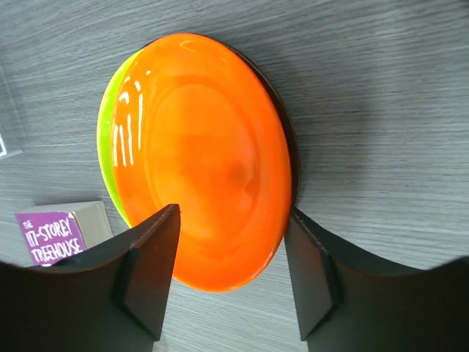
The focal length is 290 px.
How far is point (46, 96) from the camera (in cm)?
27.2
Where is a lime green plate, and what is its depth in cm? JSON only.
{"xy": [105, 115], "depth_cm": 19.9}
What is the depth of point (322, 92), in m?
0.157
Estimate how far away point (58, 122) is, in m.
0.274
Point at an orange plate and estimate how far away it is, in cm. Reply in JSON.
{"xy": [199, 143], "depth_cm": 17.3}
